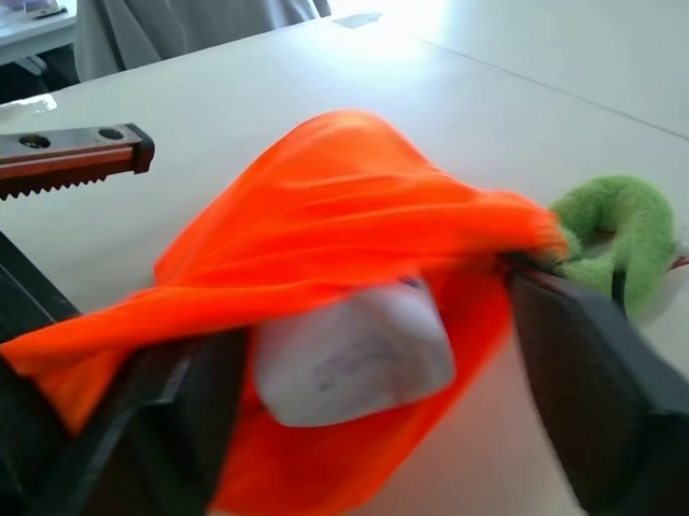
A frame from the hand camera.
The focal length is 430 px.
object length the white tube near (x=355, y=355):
4 cm
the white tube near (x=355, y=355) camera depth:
8 cm
